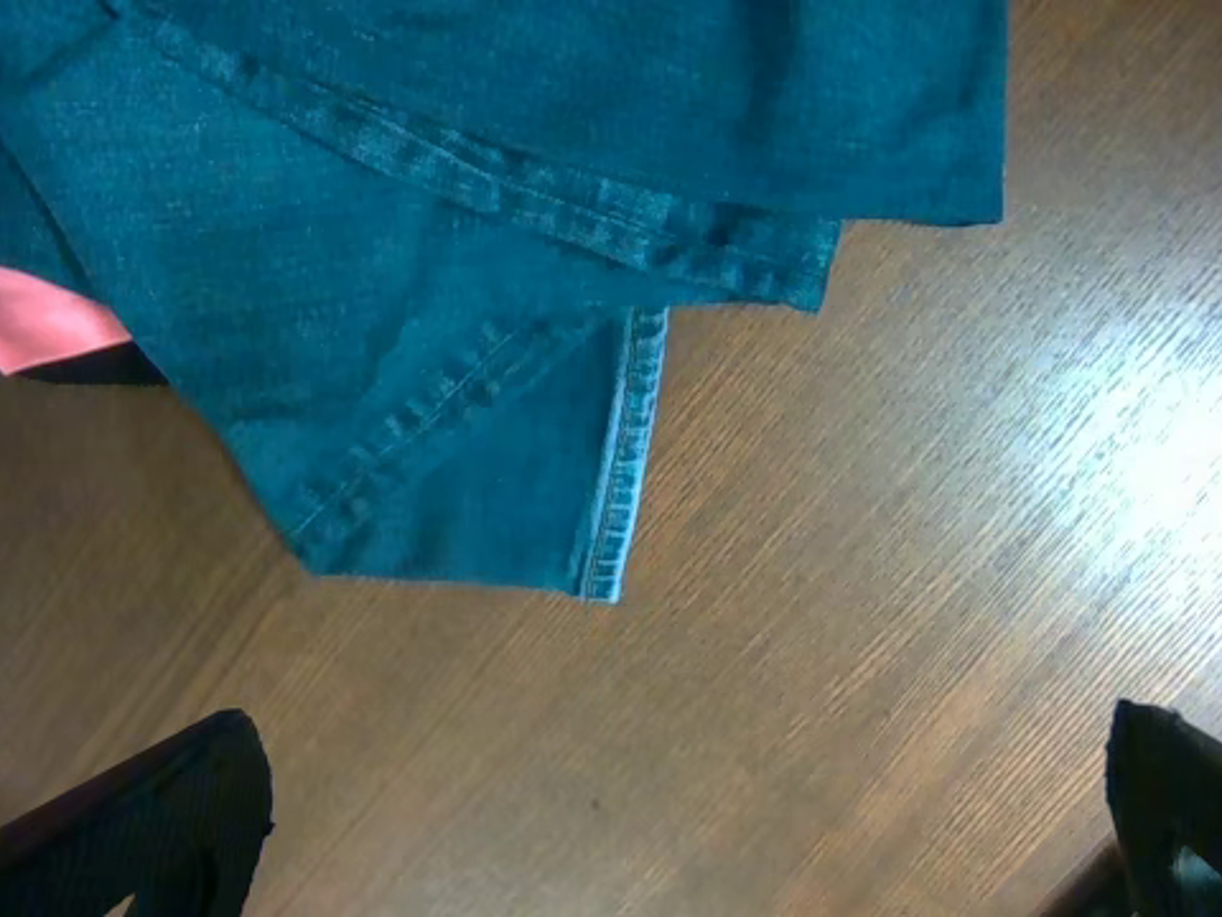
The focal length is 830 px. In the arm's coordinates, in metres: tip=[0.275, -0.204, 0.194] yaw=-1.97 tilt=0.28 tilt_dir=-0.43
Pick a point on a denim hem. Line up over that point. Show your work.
Denim hem: at (619, 495)
Where the gripper would land: (657, 469)
Error right in the picture ≈ -0.013 m
Error up in the picture ≈ -0.008 m
Picture right, in the arm's axes = (cos(yaw), sin(yaw)) = (cos(-1.97), sin(-1.97)) = (-0.389, -0.921)
Picture up, in the arm's axes = (-sin(yaw), cos(yaw)) = (0.921, -0.389)
Move = error right * picture right + error up * picture up = -0.013 * (-0.389, -0.921) + (-0.008) * (0.921, -0.389) = (-0.002, 0.015) m
Target = tip + move = (0.275, -0.204) + (-0.002, 0.015) = (0.273, -0.189) m
Distance to move = sqrt((-0.002)^2 + 0.015^2) = 0.015 m
Lined up to begin with (within 0.02 m)? 0.015 < 0.02, so yes
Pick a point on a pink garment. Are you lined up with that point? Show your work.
Pink garment: at (19, 317)
Where the gripper would land: (657, 469)
Error right in the picture ≈ -0.183 m
Error up in the picture ≈ 0.051 m
Picture right, in the arm's axes = (cos(yaw), sin(yaw)) = (cos(-1.97), sin(-1.97)) = (-0.389, -0.921)
Picture up, in the arm's axes = (-sin(yaw), cos(yaw)) = (0.921, -0.389)
Move = error right * picture right + error up * picture up = -0.183 * (-0.389, -0.921) + 0.051 * (0.921, -0.389) = (0.118, 0.149) m
Target = tip + move = (0.275, -0.204) + (0.118, 0.149) = (0.393, -0.055) m
Distance to move = sqrt(0.118^2 + 0.149^2) = 0.190 m
Lined up (within 0.02 m)? 0.190 >= 0.02, so no
